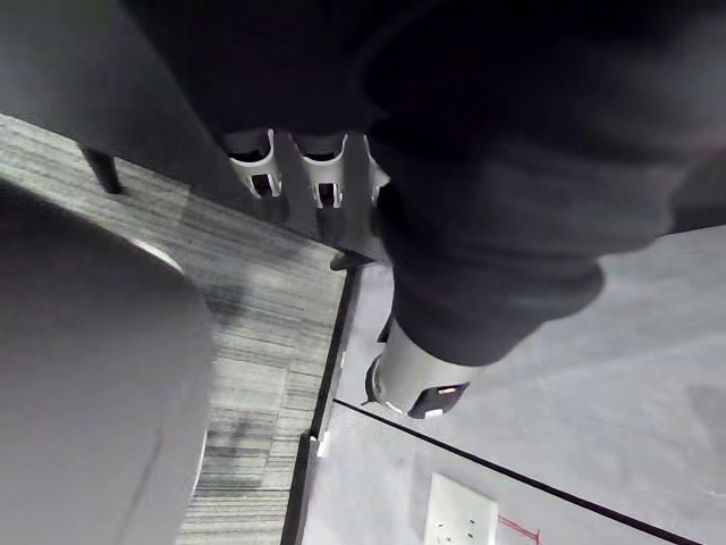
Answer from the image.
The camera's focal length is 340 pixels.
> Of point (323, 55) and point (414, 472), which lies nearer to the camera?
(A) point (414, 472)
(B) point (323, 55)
B
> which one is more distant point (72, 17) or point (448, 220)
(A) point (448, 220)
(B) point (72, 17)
B
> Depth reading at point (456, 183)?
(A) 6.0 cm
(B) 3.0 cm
A
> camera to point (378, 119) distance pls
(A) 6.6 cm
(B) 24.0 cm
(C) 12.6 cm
A
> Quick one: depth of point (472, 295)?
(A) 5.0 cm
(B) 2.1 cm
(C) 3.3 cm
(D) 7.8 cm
D
